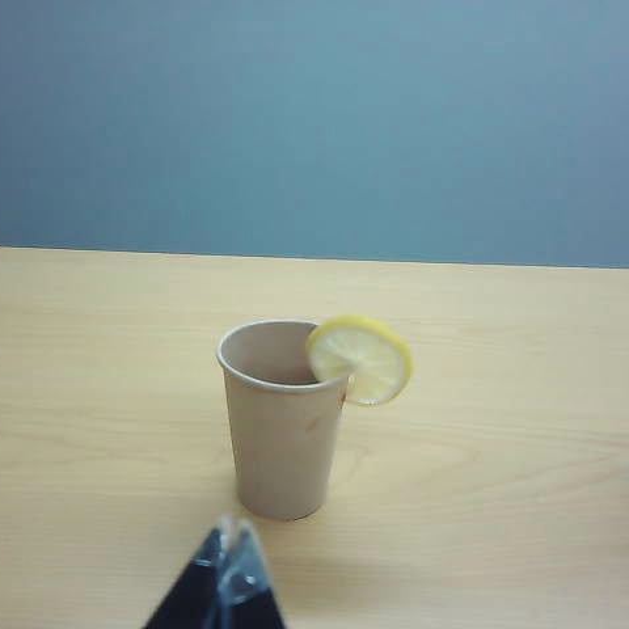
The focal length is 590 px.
The thin yellow lemon slice at <359, 359> is how far from the camera?
A: 47.8 cm B: 17.8 cm C: 29.1 cm
Answer:
C
Tell the distance of the fingers tips to the short beige paper cup at <285, 426>.
A: 31.4 cm B: 19.7 cm
Answer:
B
Tell me whether the thin yellow lemon slice at <359, 359> is left or right of the end effector.
A: left B: right
Answer:
B
